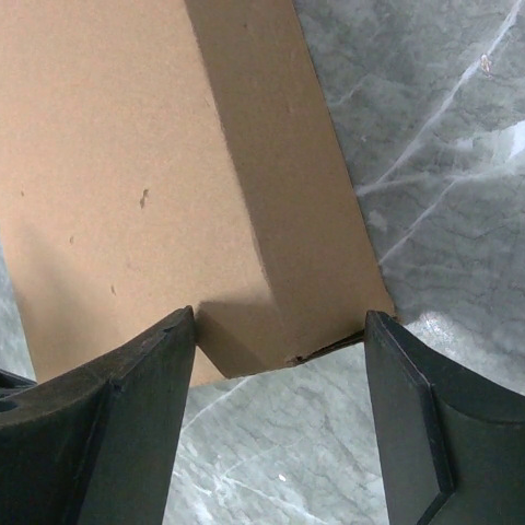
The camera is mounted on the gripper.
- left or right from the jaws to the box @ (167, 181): left
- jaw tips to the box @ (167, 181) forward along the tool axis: 33 mm
